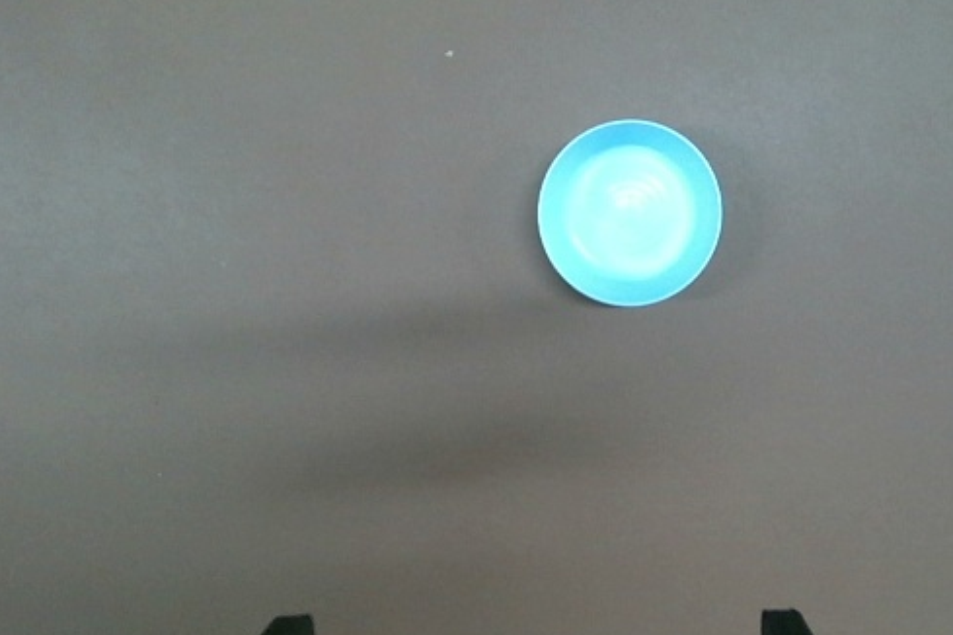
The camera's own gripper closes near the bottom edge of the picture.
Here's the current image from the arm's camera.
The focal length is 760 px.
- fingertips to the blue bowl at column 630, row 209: 0.398 m.
